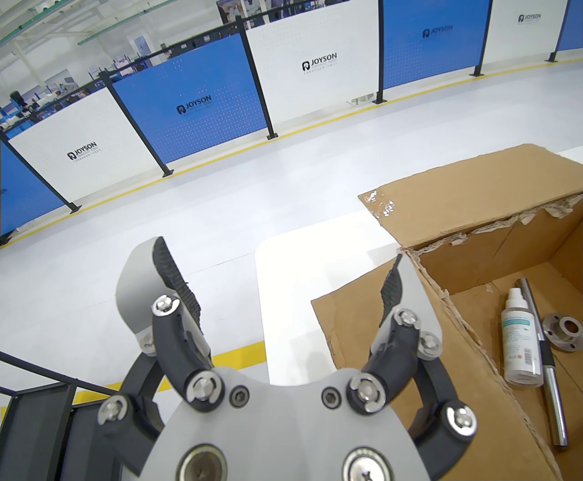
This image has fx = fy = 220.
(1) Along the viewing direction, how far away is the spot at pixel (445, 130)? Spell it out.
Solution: One hundred ninety-one centimetres.
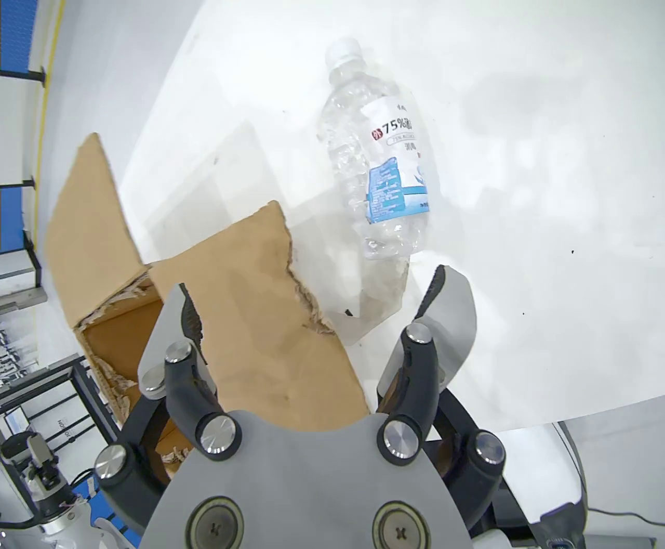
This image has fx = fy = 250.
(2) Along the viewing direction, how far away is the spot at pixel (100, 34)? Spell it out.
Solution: One hundred thirty-nine centimetres.
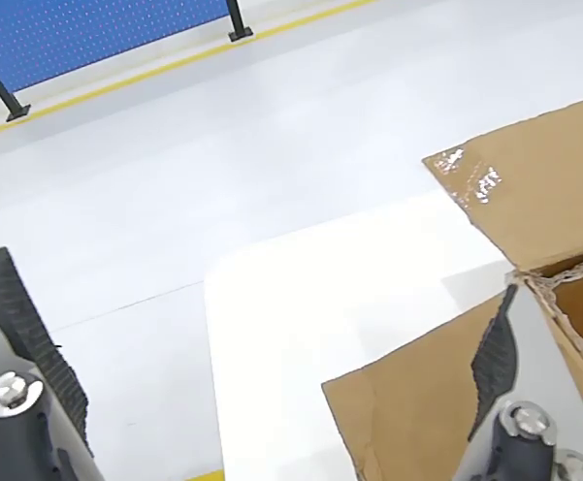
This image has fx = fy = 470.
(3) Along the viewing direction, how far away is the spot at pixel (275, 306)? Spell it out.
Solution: Forty-six centimetres.
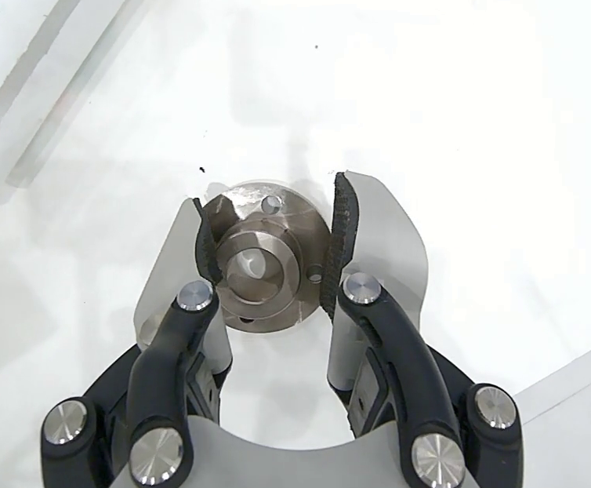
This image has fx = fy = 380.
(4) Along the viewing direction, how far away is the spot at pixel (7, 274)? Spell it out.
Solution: Fifteen centimetres.
